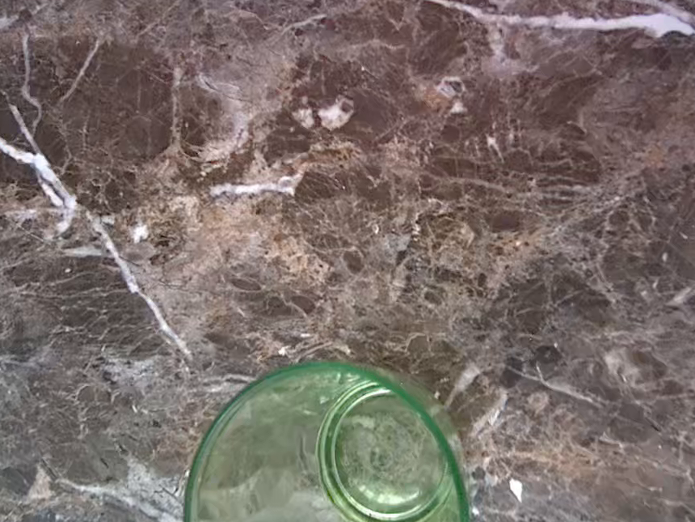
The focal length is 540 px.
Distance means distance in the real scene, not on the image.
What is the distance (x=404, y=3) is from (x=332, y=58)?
40 millimetres

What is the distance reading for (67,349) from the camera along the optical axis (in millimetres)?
288

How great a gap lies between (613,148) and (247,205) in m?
0.166

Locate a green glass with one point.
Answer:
(325,519)

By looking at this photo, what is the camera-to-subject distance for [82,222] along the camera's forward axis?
0.959 ft

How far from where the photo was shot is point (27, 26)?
12.31 inches

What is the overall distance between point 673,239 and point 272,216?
0.581 ft

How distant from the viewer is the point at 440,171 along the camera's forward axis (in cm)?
24.2

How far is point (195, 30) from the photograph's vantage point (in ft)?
0.933

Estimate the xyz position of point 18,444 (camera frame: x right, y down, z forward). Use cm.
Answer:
(-15.8, 8.5, 29.0)

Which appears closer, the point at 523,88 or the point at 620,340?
the point at 620,340

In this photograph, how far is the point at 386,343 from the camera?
24.1 centimetres

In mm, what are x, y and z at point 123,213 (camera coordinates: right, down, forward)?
(-105, -20, 286)

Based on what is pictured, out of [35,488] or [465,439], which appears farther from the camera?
[35,488]

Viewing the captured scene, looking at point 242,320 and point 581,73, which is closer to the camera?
point 581,73

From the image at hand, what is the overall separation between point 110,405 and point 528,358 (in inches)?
7.84

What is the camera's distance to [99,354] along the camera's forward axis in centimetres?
28.2

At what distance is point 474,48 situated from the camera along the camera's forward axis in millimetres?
243
